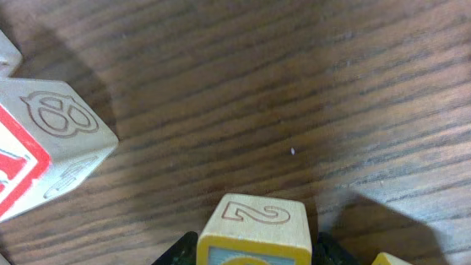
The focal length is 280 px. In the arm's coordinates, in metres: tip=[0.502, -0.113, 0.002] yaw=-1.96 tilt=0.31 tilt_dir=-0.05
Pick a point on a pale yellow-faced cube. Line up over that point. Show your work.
Pale yellow-faced cube: pixel (1, 55)
Where the gripper would land: (250, 249)
Error right in the image ~ -0.083 m
Error up in the image ~ 0.064 m
Image right, in the arm's axes = (cos(yaw), sin(yaw)) = (cos(-1.96), sin(-1.96)) = (-0.379, -0.925)
Image up, in the arm's axes = (-sin(yaw), cos(yaw)) = (0.925, -0.379)
Move = error right * image right + error up * image up = -0.083 * (-0.379, -0.925) + 0.064 * (0.925, -0.379) = (0.091, 0.053) m
New position = tip + move = (0.502, -0.113) + (0.091, 0.053) = (0.593, -0.060) m
Length of the move = sqrt(0.091**2 + 0.053**2) = 0.105 m
Lined up to begin with (within 0.02 m)? 0.105 >= 0.02, so no
